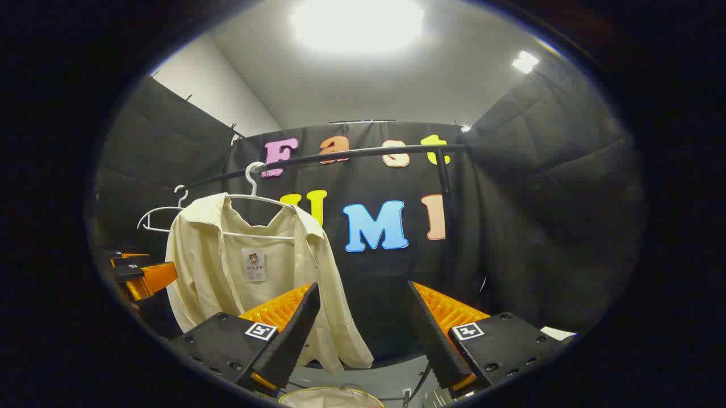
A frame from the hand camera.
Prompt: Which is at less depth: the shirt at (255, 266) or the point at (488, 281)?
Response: the shirt at (255, 266)

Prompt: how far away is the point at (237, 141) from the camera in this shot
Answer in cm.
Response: 112.9 cm

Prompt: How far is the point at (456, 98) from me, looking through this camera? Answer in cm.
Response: 202.5 cm

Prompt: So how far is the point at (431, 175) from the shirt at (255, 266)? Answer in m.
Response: 1.040 m

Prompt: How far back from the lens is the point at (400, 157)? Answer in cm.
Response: 109.0 cm

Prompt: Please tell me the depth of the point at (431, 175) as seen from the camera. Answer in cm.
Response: 104.8 cm

